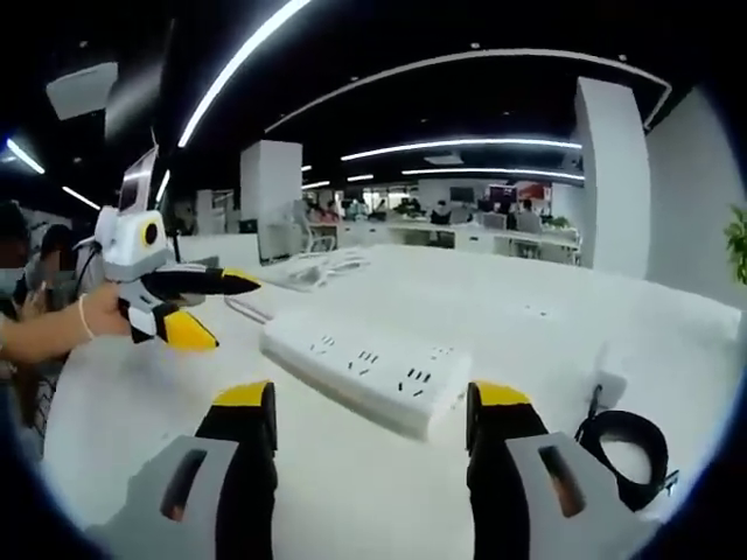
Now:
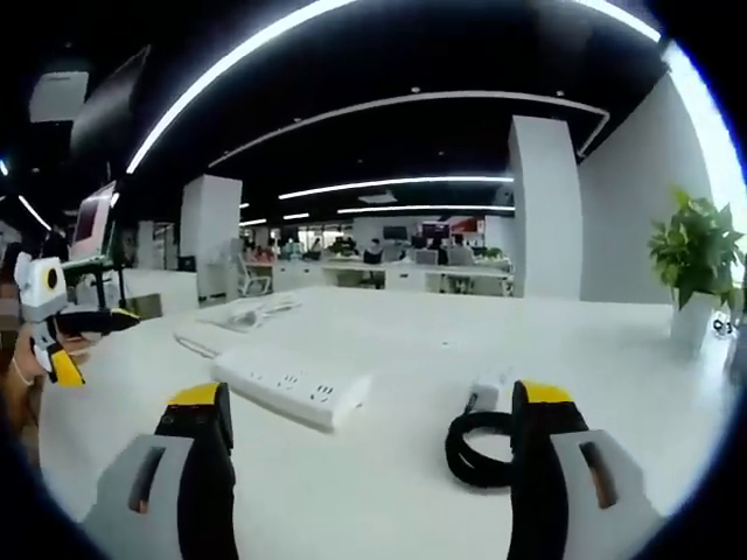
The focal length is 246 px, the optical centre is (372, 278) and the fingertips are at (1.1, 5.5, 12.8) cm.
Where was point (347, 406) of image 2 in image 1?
[447, 401]
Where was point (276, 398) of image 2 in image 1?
[346, 384]
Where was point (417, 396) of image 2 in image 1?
[529, 382]
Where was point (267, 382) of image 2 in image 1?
[335, 359]
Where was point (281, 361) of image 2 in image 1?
[351, 331]
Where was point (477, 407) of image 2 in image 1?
[603, 404]
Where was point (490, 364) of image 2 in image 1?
[604, 346]
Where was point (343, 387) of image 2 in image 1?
[444, 374]
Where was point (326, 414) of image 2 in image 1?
[421, 415]
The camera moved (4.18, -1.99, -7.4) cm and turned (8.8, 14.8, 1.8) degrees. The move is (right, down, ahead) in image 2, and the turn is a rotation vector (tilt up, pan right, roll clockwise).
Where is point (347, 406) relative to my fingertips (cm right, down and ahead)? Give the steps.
In image 1: (447, 401)
Lens distortion: too large to triangulate
Depth ≈ 22.1 cm
Right of the camera ≈ -2.5 cm
Down from the camera ≈ 12.8 cm
From the fingertips = (right, down, depth) − fingertips = (-2.5, 12.8, 22.1) − (1.1, 5.5, 12.8) = (-3.6, 7.3, 9.3) cm
Would closing now pinch that exact spot? no
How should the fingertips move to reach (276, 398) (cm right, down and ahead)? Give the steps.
In image 1: (346, 384)
Lens distortion: too large to triangulate
Depth ≈ 22.0 cm
Right of the camera ≈ -10.0 cm
Down from the camera ≈ 12.5 cm
From the fingertips = (right, down, depth) − fingertips = (-10.0, 12.5, 22.0) − (1.1, 5.5, 12.8) = (-11.1, 7.0, 9.2) cm
Would closing now pinch that exact spot? no
